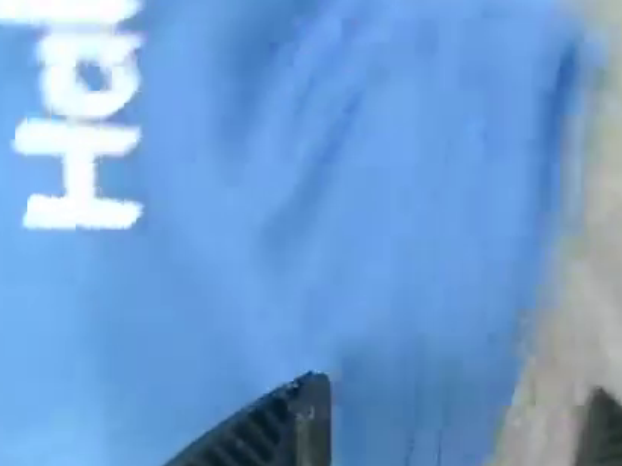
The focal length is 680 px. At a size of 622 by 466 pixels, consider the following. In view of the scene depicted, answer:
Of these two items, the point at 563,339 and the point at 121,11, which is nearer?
the point at 121,11

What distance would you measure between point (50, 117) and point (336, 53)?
58mm

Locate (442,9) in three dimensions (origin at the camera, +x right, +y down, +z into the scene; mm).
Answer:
(27, -45, 141)

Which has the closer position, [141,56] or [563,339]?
[141,56]

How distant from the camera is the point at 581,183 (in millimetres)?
155

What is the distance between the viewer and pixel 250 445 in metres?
0.110

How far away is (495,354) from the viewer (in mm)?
165

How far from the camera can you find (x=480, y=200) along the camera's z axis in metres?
0.153

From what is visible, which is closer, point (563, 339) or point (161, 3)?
point (161, 3)

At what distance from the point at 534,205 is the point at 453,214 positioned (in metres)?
0.019

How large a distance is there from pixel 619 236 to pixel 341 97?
76mm

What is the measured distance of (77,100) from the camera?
141mm

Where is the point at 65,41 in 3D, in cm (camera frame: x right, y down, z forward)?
(-4.6, -3.6, 13.8)

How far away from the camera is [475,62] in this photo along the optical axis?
145mm

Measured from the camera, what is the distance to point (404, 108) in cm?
14.6

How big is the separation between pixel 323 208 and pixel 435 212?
2.5 centimetres

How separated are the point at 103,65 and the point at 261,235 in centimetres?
4.5

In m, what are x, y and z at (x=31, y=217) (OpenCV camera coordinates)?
(-0.056, -0.003, 0.146)

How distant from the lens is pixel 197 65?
0.141 m

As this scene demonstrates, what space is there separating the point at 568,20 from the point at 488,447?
0.349 feet

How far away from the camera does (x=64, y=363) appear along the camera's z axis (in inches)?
5.81
